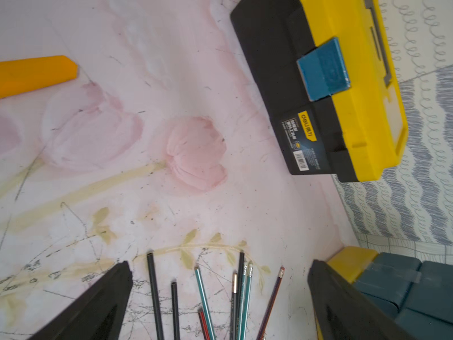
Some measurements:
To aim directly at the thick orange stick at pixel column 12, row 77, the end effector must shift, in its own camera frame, up.
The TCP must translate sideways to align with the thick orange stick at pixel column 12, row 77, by 18.7 cm to the left.
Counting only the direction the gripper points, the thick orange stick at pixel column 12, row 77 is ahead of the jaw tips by 12.4 cm.
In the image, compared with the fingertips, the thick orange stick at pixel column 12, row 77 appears higher.
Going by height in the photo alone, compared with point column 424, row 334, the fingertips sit higher.
